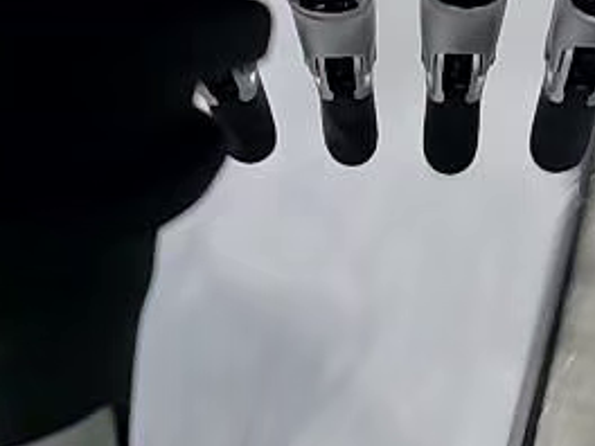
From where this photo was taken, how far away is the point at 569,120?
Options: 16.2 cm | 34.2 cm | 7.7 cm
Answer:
16.2 cm
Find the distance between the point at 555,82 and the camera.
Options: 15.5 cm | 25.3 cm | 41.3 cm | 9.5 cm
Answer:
15.5 cm
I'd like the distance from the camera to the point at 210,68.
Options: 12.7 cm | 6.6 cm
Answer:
6.6 cm
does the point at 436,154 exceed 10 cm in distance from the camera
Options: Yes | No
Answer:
Yes
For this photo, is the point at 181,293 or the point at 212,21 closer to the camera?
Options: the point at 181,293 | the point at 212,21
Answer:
the point at 212,21
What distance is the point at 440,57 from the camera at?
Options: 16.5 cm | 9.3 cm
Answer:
16.5 cm
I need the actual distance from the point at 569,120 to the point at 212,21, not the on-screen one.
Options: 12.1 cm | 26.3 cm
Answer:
12.1 cm
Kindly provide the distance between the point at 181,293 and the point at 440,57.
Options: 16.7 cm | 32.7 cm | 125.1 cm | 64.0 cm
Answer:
16.7 cm
